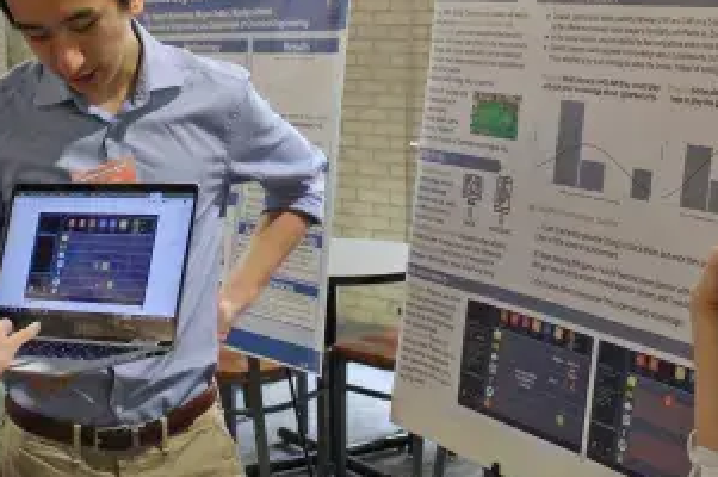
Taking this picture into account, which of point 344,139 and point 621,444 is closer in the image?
point 621,444

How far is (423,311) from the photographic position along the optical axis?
255 centimetres

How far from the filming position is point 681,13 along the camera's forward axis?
2.06 meters

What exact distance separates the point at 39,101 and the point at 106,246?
0.96 ft

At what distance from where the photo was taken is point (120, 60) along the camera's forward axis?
2005 mm

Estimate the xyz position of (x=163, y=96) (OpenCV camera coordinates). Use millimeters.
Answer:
(-299, -217, 2068)

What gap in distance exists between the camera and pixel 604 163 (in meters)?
2.19

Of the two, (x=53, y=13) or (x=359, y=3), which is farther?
(x=359, y=3)

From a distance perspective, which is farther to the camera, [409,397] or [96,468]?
[409,397]

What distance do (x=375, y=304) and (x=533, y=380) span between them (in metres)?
4.82

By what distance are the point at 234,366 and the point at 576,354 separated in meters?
2.38

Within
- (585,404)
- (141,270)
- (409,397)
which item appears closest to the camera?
(141,270)

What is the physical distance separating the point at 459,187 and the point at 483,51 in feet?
0.82

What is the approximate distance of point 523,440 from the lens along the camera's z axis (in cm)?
233

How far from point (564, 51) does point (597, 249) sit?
341mm

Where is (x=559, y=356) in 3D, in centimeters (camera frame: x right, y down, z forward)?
(33, 19, 226)

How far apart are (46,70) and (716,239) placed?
102 cm

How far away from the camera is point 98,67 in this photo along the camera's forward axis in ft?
6.42

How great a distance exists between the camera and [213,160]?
6.98 feet

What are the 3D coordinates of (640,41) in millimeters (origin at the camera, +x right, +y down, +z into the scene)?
(438, -307, 2123)

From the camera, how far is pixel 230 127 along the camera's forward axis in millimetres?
2149

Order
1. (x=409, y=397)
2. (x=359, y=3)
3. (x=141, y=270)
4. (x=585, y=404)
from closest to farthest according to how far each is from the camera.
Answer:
(x=141, y=270)
(x=585, y=404)
(x=409, y=397)
(x=359, y=3)

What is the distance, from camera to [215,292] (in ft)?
6.93
